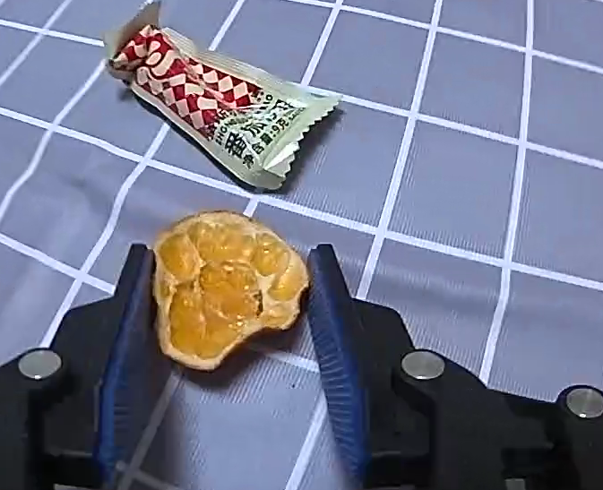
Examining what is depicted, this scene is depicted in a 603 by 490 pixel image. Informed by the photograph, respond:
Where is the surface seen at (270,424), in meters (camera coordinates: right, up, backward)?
(-0.006, -0.041, -0.121)

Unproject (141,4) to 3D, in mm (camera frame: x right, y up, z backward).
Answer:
(-58, 87, -182)

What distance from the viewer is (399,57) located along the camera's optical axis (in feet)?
0.54

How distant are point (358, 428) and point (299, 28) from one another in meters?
0.14

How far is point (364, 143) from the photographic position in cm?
15.3

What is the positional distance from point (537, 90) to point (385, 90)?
1.96 inches

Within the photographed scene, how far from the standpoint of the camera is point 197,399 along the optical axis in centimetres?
12.4

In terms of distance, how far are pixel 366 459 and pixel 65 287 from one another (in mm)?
93

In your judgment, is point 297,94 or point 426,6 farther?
point 426,6

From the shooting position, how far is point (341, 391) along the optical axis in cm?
9.3

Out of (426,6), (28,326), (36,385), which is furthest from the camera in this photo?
(426,6)

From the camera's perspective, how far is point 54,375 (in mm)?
79

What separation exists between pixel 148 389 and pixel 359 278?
5.7cm

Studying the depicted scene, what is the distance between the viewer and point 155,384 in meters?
0.12

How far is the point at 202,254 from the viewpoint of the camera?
0.411 ft

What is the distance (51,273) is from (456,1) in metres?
0.16

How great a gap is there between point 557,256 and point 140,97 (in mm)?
128

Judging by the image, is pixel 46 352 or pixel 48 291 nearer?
pixel 46 352

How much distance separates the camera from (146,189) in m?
0.15

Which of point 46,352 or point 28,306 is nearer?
point 46,352

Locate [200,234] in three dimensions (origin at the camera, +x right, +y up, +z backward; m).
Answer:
(-0.023, 0.002, -0.127)

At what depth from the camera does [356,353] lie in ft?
0.31

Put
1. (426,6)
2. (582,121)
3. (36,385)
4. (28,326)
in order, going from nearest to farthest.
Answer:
(36,385), (28,326), (582,121), (426,6)
